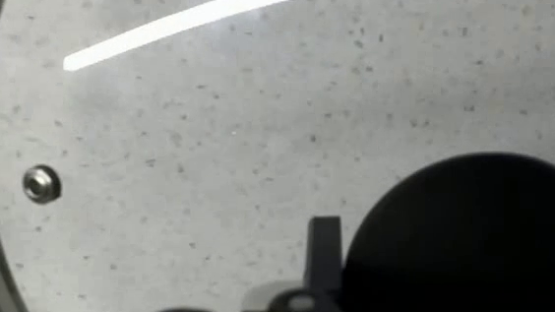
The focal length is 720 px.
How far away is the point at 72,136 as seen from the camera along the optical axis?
287mm

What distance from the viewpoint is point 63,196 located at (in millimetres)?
297

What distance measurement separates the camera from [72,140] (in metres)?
0.288

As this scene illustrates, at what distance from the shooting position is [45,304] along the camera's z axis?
0.316 meters

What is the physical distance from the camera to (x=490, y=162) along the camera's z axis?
140 millimetres

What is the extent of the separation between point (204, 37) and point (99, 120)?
5.3cm

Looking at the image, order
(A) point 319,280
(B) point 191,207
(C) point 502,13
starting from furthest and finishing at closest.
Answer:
(B) point 191,207 > (C) point 502,13 > (A) point 319,280

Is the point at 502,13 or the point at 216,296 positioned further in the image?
the point at 216,296

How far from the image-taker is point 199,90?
10.84 inches

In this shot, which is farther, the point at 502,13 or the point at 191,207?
the point at 191,207

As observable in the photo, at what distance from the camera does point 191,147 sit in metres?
0.284

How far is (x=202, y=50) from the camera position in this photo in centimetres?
27.0

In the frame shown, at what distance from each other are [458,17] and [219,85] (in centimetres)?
9.1

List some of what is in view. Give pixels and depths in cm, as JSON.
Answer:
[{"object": "small steel vent", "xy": [41, 182], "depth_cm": 29.4}]

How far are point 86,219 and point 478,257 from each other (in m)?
0.198

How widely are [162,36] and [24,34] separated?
5.1 centimetres

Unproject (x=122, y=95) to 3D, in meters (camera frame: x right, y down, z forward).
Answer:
(-0.058, -0.023, 0.279)

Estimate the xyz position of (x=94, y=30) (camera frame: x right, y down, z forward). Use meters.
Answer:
(-0.066, -0.046, 0.272)
